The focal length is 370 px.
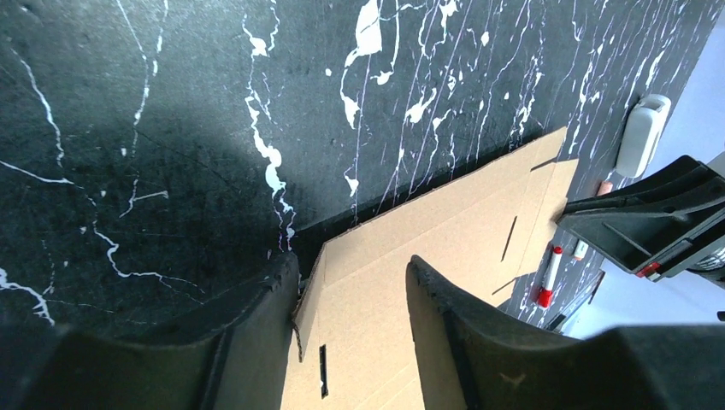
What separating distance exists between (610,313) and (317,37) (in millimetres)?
930

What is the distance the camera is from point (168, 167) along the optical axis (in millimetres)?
109

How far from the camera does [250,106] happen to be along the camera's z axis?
0.12m

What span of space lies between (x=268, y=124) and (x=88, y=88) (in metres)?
0.05

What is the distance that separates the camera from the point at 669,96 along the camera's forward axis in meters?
0.53

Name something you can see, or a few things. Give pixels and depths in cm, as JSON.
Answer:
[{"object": "paper box", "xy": [444, 231], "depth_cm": 23.0}, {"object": "black marbled table", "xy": [170, 102], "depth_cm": 10.2}, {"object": "red-capped marker", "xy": [549, 275], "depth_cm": 46.2}]

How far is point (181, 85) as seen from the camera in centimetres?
10.2

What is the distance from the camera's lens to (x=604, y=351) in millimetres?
33

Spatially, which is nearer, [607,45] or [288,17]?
[288,17]

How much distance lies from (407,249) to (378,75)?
0.333ft

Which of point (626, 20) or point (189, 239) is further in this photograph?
point (626, 20)

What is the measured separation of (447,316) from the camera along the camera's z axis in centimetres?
7.8

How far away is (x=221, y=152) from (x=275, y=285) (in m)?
0.05

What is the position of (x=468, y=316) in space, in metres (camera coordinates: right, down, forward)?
(0.023, 0.023, 0.077)

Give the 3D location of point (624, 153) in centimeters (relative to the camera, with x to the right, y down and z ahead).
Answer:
(33.4, -6.9, 45.4)

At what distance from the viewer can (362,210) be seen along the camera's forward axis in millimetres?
176

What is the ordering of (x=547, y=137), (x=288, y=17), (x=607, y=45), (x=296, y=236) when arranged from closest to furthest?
(x=288, y=17), (x=296, y=236), (x=547, y=137), (x=607, y=45)

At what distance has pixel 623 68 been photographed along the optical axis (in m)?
0.35
